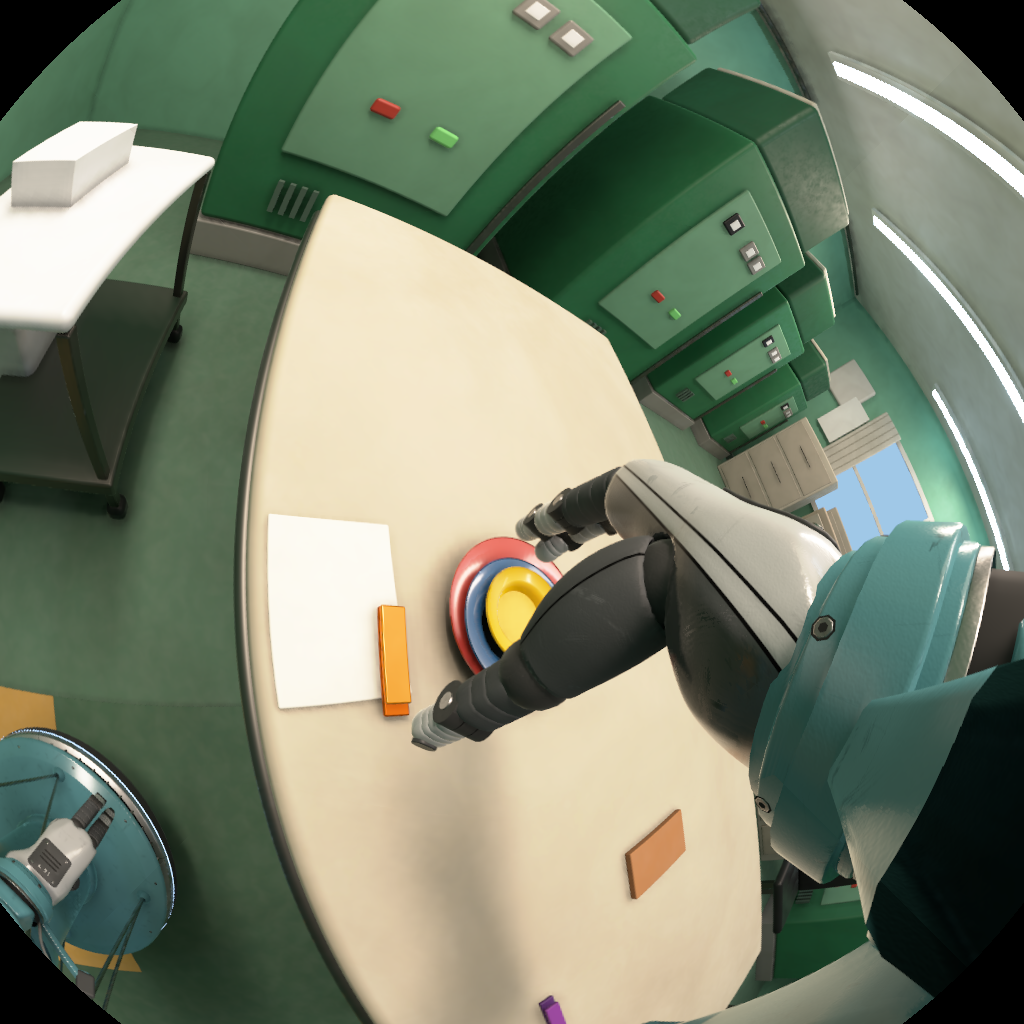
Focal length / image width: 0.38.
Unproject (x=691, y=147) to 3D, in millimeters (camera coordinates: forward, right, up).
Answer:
(1269, 969, 1968)

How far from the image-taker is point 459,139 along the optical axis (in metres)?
0.940

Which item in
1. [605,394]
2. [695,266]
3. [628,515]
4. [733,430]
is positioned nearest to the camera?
[628,515]

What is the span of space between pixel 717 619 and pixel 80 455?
1078 mm

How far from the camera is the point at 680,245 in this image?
5.392 ft

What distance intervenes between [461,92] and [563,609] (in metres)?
1.611

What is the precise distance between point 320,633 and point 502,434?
1.134ft

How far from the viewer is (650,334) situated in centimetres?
232.0

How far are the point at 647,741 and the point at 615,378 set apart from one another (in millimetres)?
817

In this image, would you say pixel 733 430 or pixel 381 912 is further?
pixel 733 430

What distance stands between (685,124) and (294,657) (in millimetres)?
2813

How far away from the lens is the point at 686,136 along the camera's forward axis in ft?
4.198

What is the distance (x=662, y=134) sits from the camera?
1.393 m

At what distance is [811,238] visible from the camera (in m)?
1.568

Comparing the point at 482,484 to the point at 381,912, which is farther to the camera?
the point at 482,484

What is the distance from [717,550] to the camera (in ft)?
0.217

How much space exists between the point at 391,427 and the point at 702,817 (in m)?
0.753

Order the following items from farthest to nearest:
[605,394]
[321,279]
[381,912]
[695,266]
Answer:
[695,266]
[605,394]
[321,279]
[381,912]

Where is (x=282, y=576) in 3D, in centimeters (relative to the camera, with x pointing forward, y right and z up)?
(25.5, -17.3, -4.9)

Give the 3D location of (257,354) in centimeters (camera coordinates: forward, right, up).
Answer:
(108.9, -90.0, 55.7)

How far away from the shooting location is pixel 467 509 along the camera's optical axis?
415 millimetres

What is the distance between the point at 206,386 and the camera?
922mm

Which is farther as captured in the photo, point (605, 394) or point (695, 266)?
point (695, 266)
